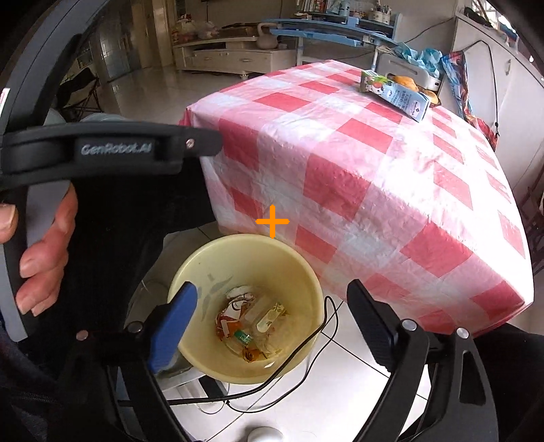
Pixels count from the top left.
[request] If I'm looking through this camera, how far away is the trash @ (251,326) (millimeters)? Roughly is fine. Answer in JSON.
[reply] {"result_mm": 425}
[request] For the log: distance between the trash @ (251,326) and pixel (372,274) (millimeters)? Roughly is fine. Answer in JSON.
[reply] {"result_mm": 306}
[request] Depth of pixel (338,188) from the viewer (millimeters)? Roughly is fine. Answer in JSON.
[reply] {"result_mm": 172}
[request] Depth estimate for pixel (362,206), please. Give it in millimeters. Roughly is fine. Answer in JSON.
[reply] {"result_mm": 168}
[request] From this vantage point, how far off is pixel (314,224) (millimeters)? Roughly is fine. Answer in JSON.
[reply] {"result_mm": 235}
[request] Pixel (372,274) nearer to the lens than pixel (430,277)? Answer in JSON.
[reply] {"result": false}
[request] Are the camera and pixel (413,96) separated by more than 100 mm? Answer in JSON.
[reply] {"result": true}
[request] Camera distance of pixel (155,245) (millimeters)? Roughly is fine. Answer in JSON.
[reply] {"result_mm": 225}
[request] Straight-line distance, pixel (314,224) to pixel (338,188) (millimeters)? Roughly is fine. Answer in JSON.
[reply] {"result_mm": 71}
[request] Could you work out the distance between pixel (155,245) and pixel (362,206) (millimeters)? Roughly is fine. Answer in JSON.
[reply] {"result_mm": 230}
